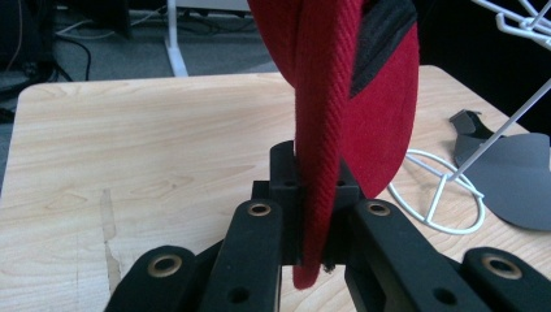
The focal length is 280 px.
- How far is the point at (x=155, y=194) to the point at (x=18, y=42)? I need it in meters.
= 1.290
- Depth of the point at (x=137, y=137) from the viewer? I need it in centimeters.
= 32.3
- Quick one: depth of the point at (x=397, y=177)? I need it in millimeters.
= 370
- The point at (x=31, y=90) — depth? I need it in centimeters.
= 33.7
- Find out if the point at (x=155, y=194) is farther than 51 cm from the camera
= No.
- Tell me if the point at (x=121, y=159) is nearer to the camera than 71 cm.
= Yes.
